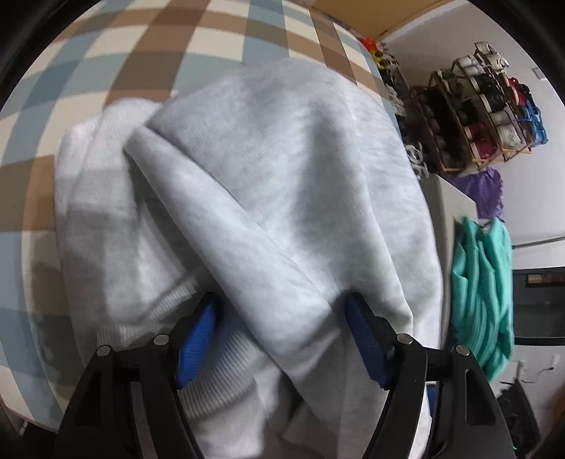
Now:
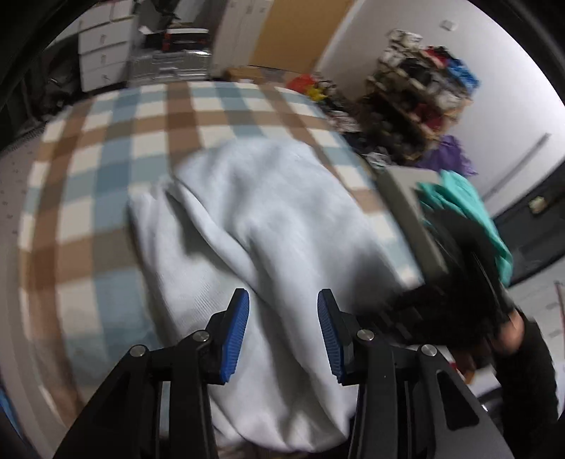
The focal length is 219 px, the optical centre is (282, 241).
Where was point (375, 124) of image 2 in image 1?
[424, 118]
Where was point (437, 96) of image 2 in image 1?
[502, 127]
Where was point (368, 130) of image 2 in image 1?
[412, 120]
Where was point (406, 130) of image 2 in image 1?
[453, 140]
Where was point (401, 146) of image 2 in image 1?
[440, 152]
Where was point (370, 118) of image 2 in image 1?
[421, 110]
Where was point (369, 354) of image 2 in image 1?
on the gripper
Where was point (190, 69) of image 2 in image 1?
out of view
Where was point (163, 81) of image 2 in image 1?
out of view
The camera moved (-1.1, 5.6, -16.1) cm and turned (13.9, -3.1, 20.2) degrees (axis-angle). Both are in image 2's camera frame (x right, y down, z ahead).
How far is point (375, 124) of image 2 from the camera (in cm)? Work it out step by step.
Match in image 1: (424, 118)
Lens distortion: too large to triangulate
Depth by eye: about 126.2 cm
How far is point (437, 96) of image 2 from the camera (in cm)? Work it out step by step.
Match in image 1: (502, 127)
Lens distortion: too large to triangulate
Depth by eye: about 82.7 cm
